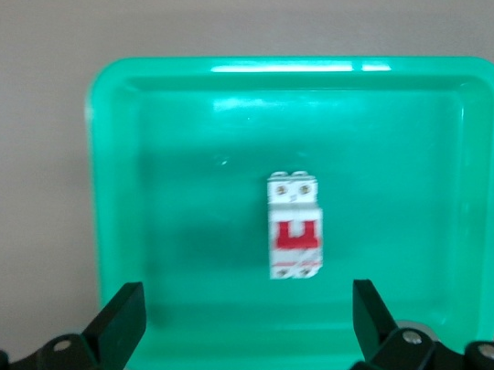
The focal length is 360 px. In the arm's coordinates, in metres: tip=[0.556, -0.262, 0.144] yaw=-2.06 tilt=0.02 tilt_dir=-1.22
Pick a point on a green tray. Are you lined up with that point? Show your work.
Green tray: pixel (115, 211)
Where the gripper would land: (256, 209)
Error right in the image ~ -0.114 m
Error up in the image ~ 0.006 m
Image right, in the arm's axes = (cos(yaw), sin(yaw)) = (cos(-2.06), sin(-2.06)) = (-0.470, -0.883)
Image up, in the arm's axes = (-sin(yaw), cos(yaw)) = (0.883, -0.470)
Move = error right * image right + error up * image up = -0.114 * (-0.470, -0.883) + 0.006 * (0.883, -0.470) = (0.059, 0.098) m
Goal = tip + move = (0.556, -0.262) + (0.059, 0.098) = (0.615, -0.164) m
Length of the move = sqrt(0.059**2 + 0.098**2) = 0.114 m
Lined up (within 0.02 m)? 0.114 >= 0.02, so no
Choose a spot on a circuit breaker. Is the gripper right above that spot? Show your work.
Circuit breaker: pixel (295, 237)
Where the gripper would land: (256, 209)
Error right in the image ~ 0.028 m
Error up in the image ~ -0.004 m
Image right, in the arm's axes = (cos(yaw), sin(yaw)) = (cos(-2.06), sin(-2.06)) = (-0.470, -0.883)
Image up, in the arm's axes = (-sin(yaw), cos(yaw)) = (0.883, -0.470)
Move = error right * image right + error up * image up = 0.028 * (-0.470, -0.883) + (-0.004) * (0.883, -0.470) = (-0.017, -0.023) m
Goal = tip + move = (0.556, -0.262) + (-0.017, -0.023) = (0.539, -0.285) m
Length of the move = sqrt((-0.017)**2 + (-0.023)**2) = 0.029 m
Lined up (within 0.02 m)? 0.029 >= 0.02, so no
